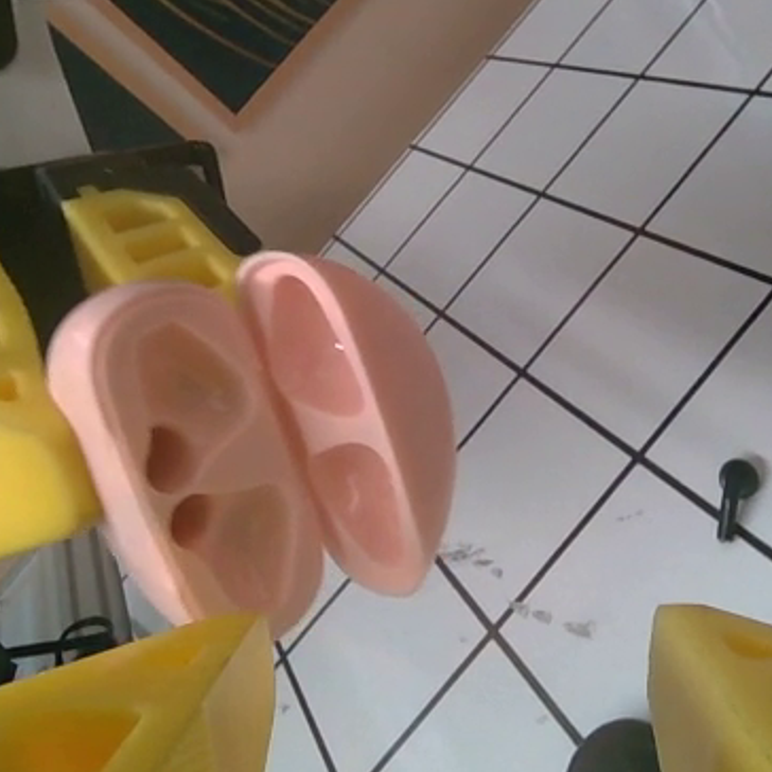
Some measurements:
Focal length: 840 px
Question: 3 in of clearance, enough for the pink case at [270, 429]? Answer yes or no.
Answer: Yes

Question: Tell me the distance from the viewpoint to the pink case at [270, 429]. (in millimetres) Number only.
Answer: 107

